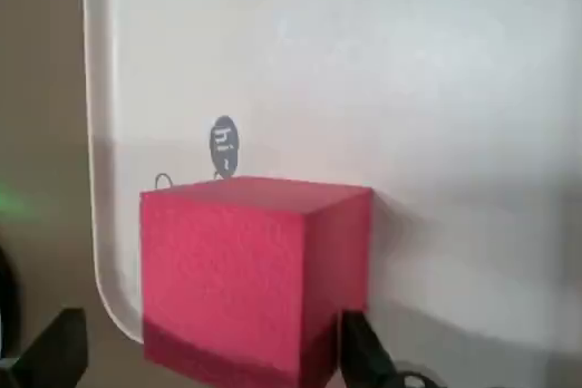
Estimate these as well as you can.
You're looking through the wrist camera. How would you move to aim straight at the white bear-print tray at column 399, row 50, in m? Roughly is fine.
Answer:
0.07 right, 0.10 up
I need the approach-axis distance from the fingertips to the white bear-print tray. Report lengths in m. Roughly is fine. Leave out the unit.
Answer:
0.01
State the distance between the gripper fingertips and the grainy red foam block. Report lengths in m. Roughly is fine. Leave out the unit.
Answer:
0.04
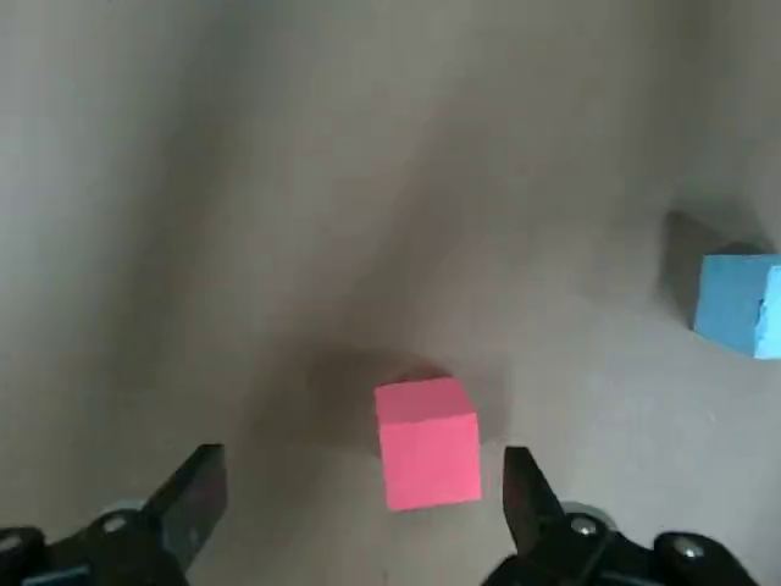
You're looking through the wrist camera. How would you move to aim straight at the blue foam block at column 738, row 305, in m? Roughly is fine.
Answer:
0.24 right, 0.03 up
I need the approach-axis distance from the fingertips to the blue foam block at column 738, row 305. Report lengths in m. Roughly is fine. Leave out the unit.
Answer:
0.17
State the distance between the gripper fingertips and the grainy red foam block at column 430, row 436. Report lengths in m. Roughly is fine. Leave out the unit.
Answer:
0.13
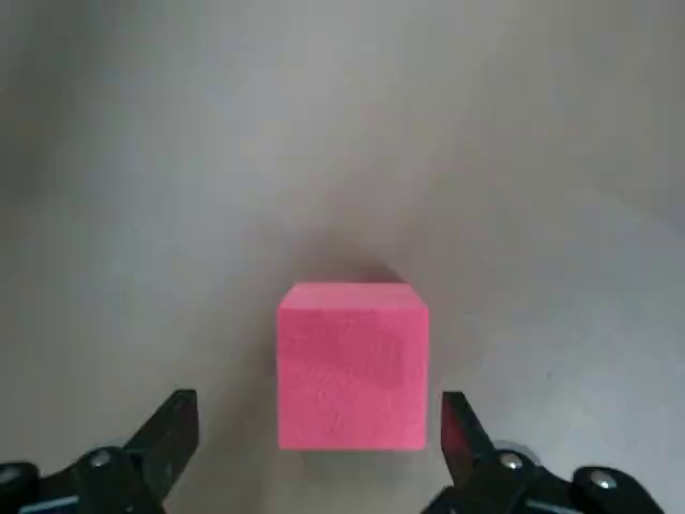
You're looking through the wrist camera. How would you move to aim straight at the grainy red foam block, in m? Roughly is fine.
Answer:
0.01 right, 0.02 up
